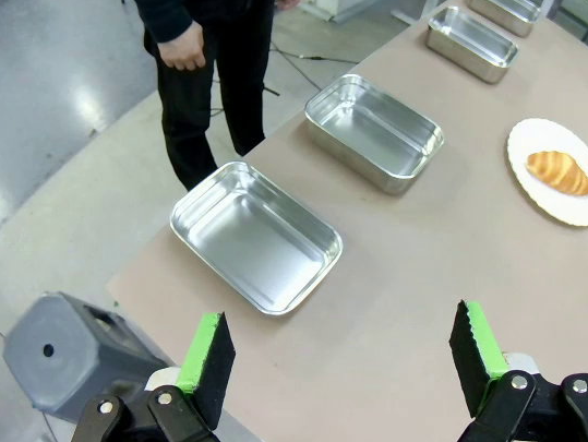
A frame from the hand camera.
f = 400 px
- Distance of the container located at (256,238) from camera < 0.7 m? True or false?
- true
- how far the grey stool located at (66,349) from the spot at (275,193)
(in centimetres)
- 73.2 cm or so.
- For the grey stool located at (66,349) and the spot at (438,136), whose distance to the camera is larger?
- My answer is the grey stool located at (66,349).
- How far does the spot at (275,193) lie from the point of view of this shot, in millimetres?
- Depth: 488 mm.
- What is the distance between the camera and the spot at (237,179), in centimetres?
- 50.9 cm or so.
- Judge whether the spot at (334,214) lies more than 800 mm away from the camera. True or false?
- false
